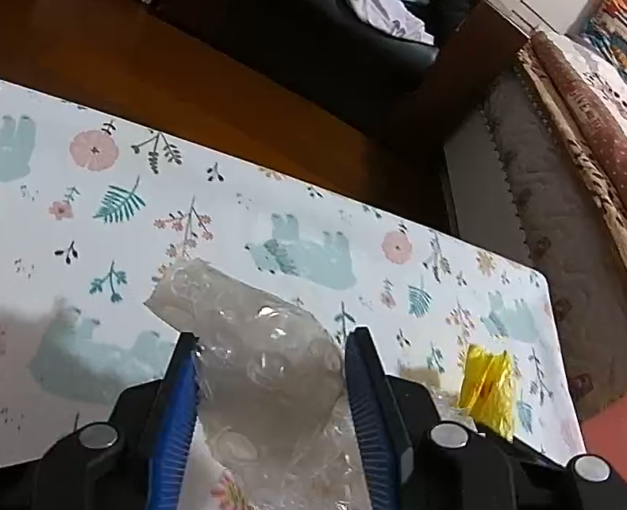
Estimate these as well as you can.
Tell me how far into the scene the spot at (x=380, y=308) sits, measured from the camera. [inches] I'd say 10.7 inches.
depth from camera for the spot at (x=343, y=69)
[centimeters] 124.2 centimeters or so.
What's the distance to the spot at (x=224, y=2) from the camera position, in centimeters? I'd say 114.9 centimeters.
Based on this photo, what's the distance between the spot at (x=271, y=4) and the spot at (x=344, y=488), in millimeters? They're about 1233 millimeters apart.
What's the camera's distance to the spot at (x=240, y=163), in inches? The spot at (x=240, y=163) sits about 10.2 inches away.
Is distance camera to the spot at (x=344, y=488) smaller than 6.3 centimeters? no
